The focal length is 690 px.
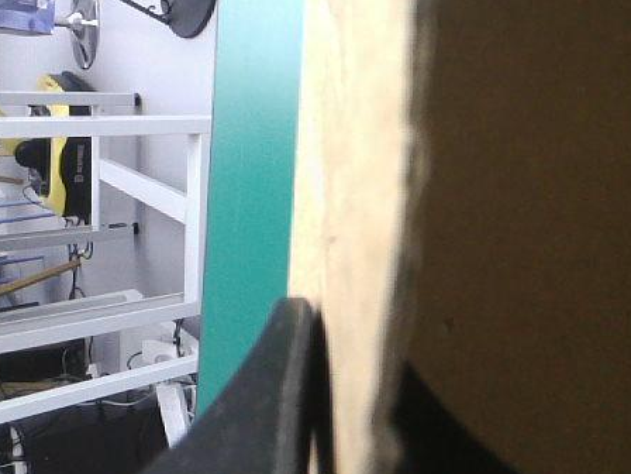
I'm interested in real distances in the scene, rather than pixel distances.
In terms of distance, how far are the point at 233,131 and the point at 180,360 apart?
6.554 ft

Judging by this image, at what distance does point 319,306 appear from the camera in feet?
0.364

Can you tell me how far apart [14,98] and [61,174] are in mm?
423

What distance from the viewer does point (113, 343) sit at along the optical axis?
308.4 cm

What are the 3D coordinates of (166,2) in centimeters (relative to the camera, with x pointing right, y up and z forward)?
(-62.4, 98.4, 285.4)

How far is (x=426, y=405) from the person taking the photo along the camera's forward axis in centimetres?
8.6

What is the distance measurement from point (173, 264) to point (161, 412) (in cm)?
68.1

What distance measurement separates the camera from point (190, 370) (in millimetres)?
2439

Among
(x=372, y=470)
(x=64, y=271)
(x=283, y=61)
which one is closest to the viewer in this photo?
(x=372, y=470)

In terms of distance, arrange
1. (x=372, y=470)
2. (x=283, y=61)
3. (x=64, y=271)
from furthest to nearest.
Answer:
(x=64, y=271), (x=283, y=61), (x=372, y=470)

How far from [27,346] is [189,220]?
641 millimetres

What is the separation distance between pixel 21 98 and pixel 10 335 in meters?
1.466

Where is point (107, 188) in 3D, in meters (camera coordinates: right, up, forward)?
(-1.039, 0.246, 3.500)

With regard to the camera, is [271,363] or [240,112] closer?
[271,363]

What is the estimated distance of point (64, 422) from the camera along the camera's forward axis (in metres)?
2.384

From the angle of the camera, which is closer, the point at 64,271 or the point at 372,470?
the point at 372,470

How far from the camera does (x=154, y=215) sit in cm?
315.2

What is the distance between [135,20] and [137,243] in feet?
3.443

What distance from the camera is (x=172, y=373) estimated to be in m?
2.410

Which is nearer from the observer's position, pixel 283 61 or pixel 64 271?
pixel 283 61

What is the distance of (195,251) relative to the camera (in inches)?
96.04

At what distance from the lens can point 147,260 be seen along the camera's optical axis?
3275 mm

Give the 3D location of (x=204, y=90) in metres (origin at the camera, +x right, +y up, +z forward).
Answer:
(-0.434, 0.572, 2.696)
